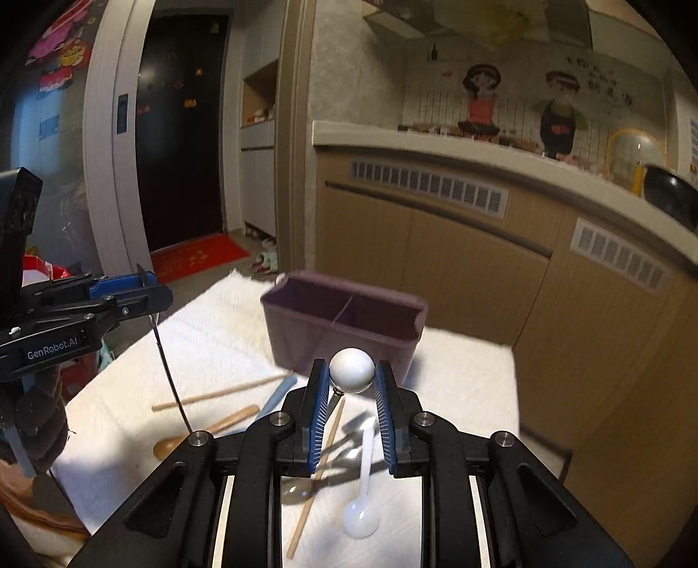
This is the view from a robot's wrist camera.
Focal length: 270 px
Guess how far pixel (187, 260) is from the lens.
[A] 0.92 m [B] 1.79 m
B
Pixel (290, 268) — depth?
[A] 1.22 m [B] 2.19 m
A
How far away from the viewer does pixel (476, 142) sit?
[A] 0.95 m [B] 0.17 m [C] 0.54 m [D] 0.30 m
C
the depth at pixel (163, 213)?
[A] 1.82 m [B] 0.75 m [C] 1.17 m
A
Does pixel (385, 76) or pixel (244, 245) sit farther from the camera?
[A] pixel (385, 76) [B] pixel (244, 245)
B
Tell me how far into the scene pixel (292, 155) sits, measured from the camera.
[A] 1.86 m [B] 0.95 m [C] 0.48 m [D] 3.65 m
B
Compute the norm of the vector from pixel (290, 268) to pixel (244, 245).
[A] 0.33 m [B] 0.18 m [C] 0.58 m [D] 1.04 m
D
